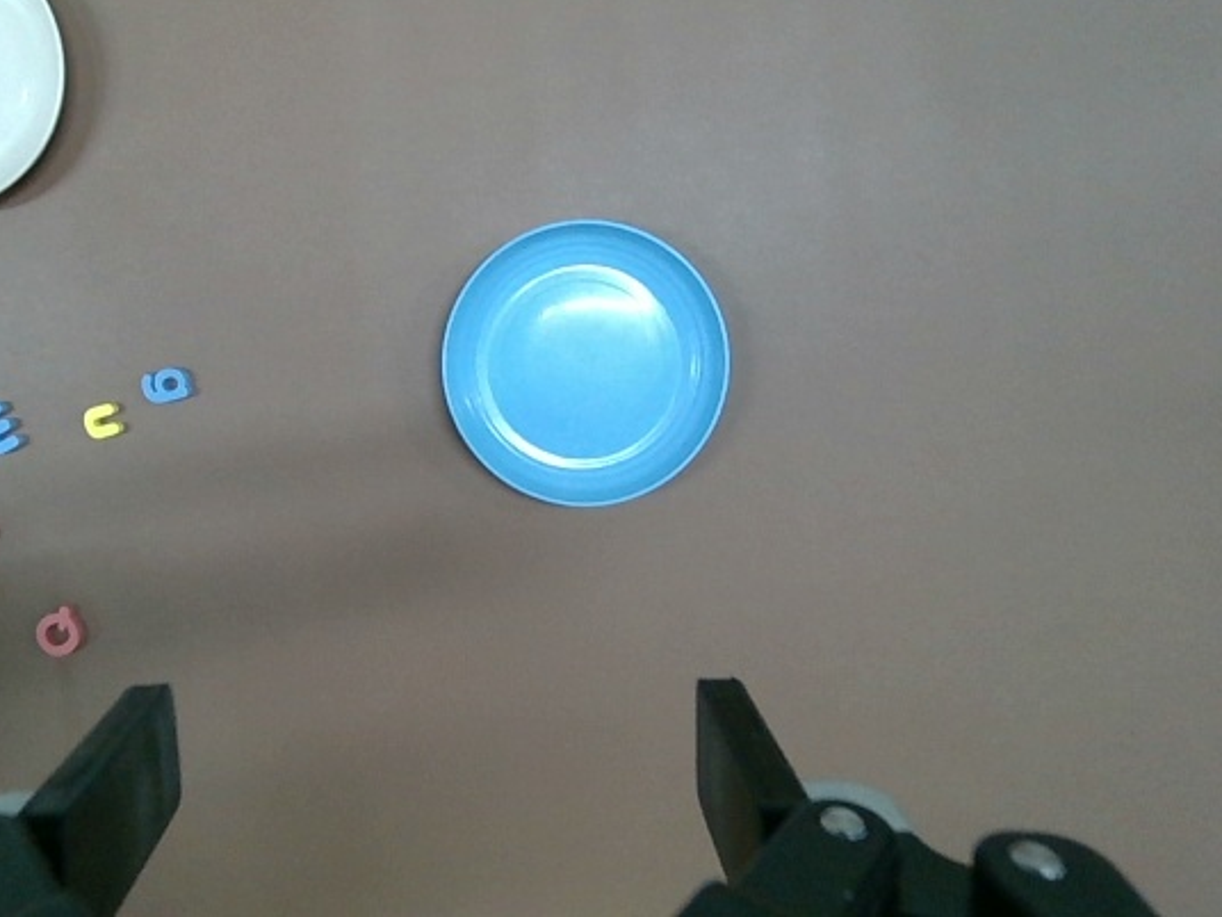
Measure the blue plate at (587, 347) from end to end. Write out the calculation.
True size ≈ 19.7 cm
Endpoints: (443, 363), (730, 363)
Size in the image = 730 − 443 = 287 px
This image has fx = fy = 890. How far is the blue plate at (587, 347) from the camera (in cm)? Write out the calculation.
Depth = focal length × true size / size in the image = 890 × 19.7 / 287 = 61.1 cm
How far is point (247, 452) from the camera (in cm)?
64.5
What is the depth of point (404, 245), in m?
0.630
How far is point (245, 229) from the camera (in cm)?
63.3
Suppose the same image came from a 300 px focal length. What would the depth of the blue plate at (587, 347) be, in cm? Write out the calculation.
Depth = focal length × true size / size in the image = 300 × 19.7 / 287 = 20.6 cm
